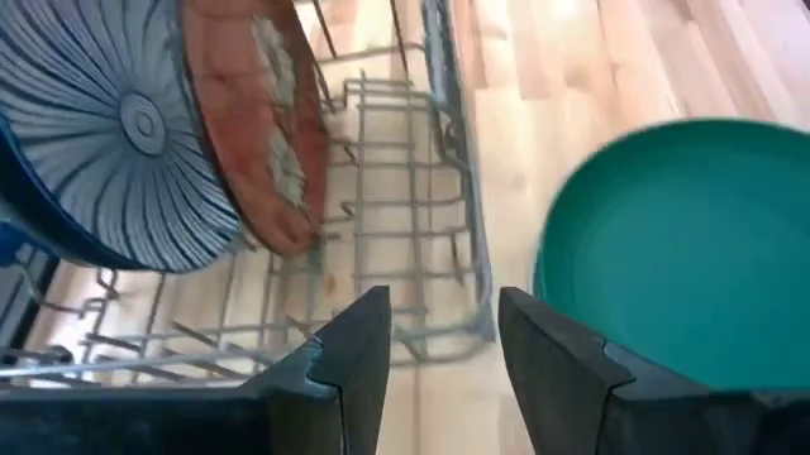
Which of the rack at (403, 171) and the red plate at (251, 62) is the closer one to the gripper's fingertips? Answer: the red plate
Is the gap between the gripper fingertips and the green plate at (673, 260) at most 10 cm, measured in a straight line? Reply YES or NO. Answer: NO
